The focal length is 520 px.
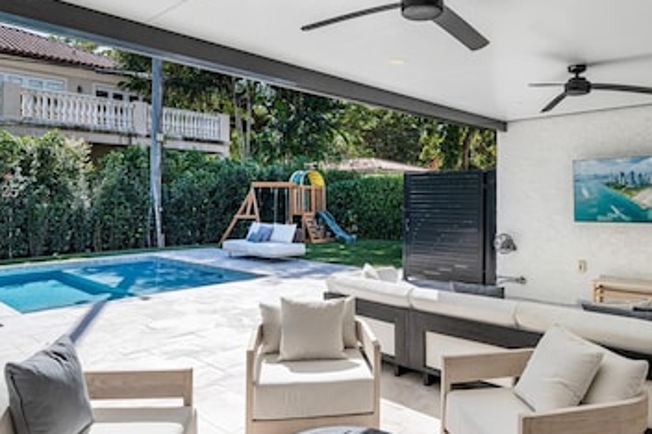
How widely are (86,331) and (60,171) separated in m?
6.04

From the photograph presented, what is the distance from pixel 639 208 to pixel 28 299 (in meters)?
8.85

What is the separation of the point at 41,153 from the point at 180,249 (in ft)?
12.9

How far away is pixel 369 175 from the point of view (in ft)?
49.5

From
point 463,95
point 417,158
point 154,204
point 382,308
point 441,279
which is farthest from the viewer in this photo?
point 417,158

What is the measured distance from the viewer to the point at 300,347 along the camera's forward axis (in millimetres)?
3407

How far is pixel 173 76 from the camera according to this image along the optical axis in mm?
15365

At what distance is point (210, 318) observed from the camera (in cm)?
649

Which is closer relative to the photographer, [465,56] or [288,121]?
[465,56]

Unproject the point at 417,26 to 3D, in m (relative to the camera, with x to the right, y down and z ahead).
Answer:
(0.67, -1.37, 3.63)

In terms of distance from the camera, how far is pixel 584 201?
22.7 ft

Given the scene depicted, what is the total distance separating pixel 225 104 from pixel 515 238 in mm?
11379

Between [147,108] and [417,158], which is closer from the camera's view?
[147,108]

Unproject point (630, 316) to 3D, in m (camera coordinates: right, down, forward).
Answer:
(1.87, 0.60, 3.06)

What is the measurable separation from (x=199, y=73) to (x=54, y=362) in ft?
47.5

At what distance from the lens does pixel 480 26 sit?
3643mm

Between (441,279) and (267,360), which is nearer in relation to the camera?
(267,360)

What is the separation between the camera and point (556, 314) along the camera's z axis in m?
3.08

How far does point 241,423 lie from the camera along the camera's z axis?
11.6 feet

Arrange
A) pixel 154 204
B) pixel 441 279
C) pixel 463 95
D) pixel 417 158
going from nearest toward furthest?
pixel 463 95, pixel 441 279, pixel 154 204, pixel 417 158

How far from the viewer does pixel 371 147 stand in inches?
748

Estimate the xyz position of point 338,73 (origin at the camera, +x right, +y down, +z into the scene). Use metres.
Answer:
(0.14, -1.44, 5.14)

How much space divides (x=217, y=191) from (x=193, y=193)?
678 millimetres
